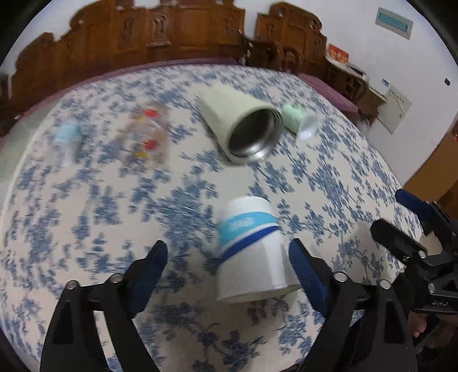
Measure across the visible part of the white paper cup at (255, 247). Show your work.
Physical size ~ 5.5 cm
Edges: (218, 254), (284, 242)
Apparent size = sqrt((284 - 218)**2 + (254 - 242)**2) = 67 px
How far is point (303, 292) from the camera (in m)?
0.16
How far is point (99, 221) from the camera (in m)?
0.17
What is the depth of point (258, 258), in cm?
11.9
